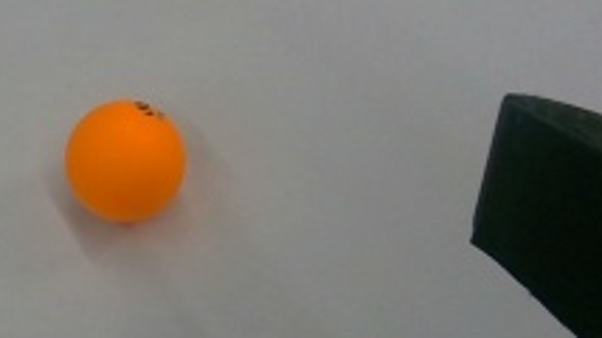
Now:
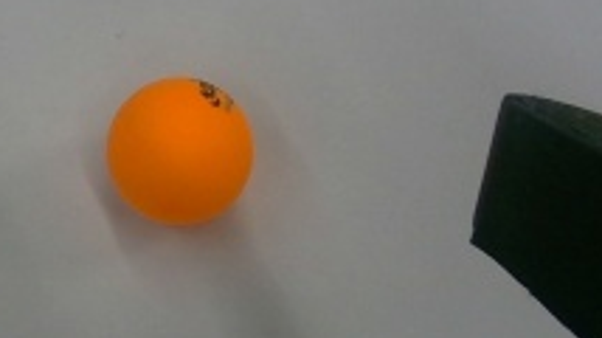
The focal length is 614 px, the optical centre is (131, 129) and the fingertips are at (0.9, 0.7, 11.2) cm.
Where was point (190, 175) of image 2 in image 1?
[134, 171]
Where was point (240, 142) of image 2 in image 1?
[173, 143]
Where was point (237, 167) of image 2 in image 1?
[174, 164]
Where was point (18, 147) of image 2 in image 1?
out of view
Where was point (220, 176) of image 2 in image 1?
[160, 171]
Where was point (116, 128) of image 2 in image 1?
[71, 145]
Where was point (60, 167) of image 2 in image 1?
[27, 192]
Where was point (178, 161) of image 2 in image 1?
[123, 160]
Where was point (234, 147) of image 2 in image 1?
[169, 148]
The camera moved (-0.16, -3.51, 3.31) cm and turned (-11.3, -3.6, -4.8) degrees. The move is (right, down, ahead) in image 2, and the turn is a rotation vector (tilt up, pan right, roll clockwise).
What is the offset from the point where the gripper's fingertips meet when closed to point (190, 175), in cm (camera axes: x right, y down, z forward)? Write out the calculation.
In image 1: (134, 171)
Lens distortion: small
With the camera's turn undone = (134, 171) rotated by (11.3, 3.6, 4.8) degrees = (174, 51)
Shift in y = 51 - 175 = -124 px
Pixels from centre = 51 - 129 = -78 px
Depth = (focal length · move down - pixels from centre · move ahead) / shift = (614 · (-3.51) - (-78) · 3.31) / (-124) = (-2155.14 - (-258.18)) / (-124) = -1896.96 / (-124) = 15.3 cm
Right of the camera = (x - centre x) · depth / focal length = (190 - 131) · 15.3 / 614 = 1.5 cm
Down from the camera = (y - centre y) · depth / focal length = (175 - 129) · 15.3 / 614 = 1.1 cm
From the fingertips = (right, down, depth) - fingertips = (1.5, 1.1, 15.3) - (0.9, 0.7, 11.2) = (0.6, 0.4, 4.1) cm
Is that point where the fingertips would close? no
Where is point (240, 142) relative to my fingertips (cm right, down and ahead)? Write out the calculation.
In image 1: (173, 143)
Lens distortion: small
With the camera's turn undone = (173, 143) rotated by (11.3, 3.6, 4.8) degrees = (217, 26)
Shift in y = 26 - 142 = -116 px
Pixels from centre = 26 - 129 = -103 px
Depth = (focal length · move down - pixels from centre · move ahead) / shift = (614 · (-3.51) - (-103) · 3.31) / (-116) = (-2155.14 - (-340.93)) / (-116) = -1814.21 / (-116) = 15.6 cm
Right of the camera = (x - centre x) · depth / focal length = (240 - 131) · 15.6 / 614 = 2.8 cm
Down from the camera = (y - centre y) · depth / focal length = (142 - 129) · 15.6 / 614 = 0.3 cm
From the fingertips = (right, down, depth) - fingertips = (2.8, 0.3, 15.6) - (0.9, 0.7, 11.2) = (1.9, -0.4, 4.4) cm
Is that point where the fingertips would close? no
